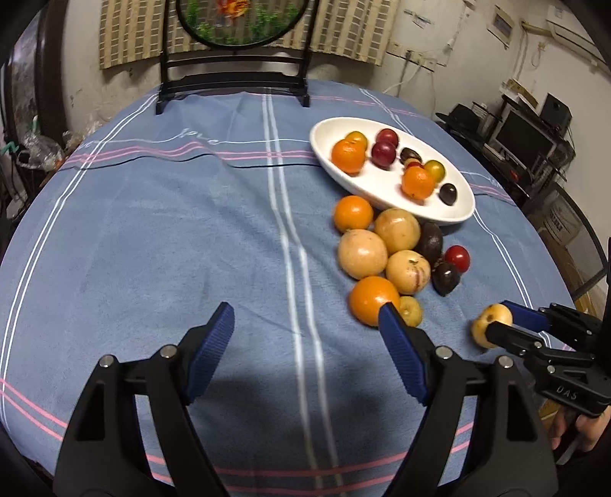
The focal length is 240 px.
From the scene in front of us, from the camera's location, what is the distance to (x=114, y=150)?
253 millimetres

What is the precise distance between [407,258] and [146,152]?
1.134ft

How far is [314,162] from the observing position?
297 millimetres

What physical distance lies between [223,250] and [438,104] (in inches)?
62.19

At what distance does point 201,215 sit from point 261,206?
0.060 metres

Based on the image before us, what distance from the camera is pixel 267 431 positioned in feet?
0.351

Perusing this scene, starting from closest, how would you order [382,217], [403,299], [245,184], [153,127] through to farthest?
[403,299] → [382,217] → [245,184] → [153,127]

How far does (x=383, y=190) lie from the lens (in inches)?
11.05

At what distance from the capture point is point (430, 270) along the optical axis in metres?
0.196

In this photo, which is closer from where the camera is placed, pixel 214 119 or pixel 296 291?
pixel 296 291

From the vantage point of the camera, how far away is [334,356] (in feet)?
0.486

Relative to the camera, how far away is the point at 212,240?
0.194 m

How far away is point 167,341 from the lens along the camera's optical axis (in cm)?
13.2

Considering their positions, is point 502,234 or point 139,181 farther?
point 502,234

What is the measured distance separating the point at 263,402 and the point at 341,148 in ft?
0.873

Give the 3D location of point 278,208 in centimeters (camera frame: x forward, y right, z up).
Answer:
(23.8, -2.7, 3.5)

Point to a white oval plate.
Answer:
[455,212]

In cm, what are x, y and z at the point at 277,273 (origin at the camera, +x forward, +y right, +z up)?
(18.5, -2.2, -2.5)

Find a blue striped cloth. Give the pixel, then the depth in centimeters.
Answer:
[153,229], 18.9 centimeters
